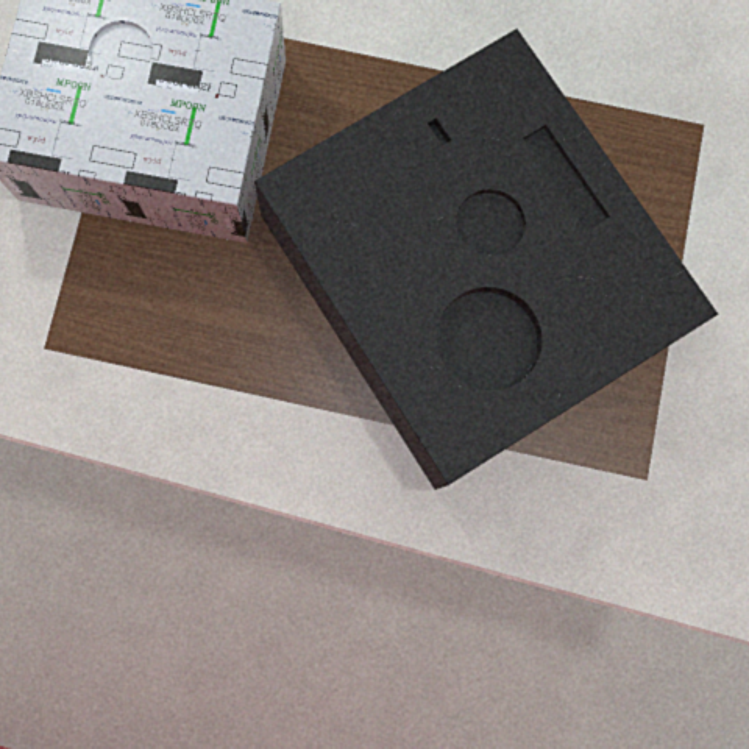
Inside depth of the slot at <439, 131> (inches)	0.3 inches
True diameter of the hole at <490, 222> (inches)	1.3 inches
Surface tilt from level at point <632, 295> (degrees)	0°
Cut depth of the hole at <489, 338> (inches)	0.4 inches
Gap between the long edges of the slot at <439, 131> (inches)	0.2 inches
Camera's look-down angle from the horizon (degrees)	80°
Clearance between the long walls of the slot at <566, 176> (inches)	0.5 inches
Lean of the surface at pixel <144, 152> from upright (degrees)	90°
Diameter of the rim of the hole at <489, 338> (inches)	2.0 inches
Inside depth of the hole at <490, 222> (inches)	0.2 inches
